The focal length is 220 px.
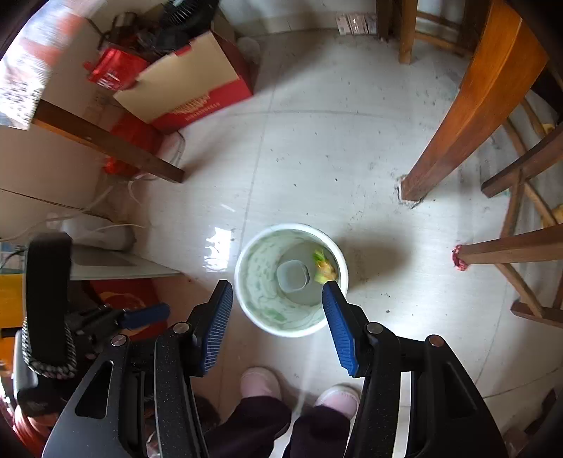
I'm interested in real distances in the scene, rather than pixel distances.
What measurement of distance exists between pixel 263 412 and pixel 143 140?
2.992ft

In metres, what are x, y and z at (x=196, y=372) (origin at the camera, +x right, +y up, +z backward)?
(-0.030, -0.053, -0.066)

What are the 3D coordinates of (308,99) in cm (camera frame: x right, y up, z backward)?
(9.7, 39.2, -55.0)

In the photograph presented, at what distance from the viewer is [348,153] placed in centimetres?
49.9

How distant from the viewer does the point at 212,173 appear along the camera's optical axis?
611 millimetres

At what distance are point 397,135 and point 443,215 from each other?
0.23m

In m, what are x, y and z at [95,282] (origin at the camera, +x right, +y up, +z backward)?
(-0.440, -0.122, -0.387)

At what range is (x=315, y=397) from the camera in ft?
1.47

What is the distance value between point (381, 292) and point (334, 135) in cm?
40.8

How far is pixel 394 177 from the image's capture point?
1.502 ft

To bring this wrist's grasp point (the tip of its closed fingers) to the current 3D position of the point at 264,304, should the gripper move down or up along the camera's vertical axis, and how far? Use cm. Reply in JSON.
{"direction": "down", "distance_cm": 9.6}

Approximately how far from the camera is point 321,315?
1.132ft

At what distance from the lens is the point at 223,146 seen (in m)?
0.61

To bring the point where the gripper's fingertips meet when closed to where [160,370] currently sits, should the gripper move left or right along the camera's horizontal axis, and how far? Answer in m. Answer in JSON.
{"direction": "left", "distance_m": 0.039}

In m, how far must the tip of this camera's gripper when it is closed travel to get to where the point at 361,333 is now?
0.06

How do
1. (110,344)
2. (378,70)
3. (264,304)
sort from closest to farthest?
(110,344) → (264,304) → (378,70)

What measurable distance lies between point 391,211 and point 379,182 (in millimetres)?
75

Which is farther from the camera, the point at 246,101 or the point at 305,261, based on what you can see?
the point at 246,101

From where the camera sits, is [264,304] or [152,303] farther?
[152,303]

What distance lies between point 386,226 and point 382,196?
0.07 metres

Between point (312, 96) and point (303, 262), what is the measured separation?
0.48m

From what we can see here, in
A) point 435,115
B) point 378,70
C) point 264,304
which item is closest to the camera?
point 264,304

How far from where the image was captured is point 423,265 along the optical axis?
41.3 cm

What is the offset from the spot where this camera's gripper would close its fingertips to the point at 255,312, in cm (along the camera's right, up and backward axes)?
(-3.4, -9.9, -22.6)

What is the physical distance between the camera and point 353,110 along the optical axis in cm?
50.6

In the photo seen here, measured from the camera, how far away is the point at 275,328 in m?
0.33

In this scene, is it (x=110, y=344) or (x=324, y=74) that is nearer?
(x=110, y=344)
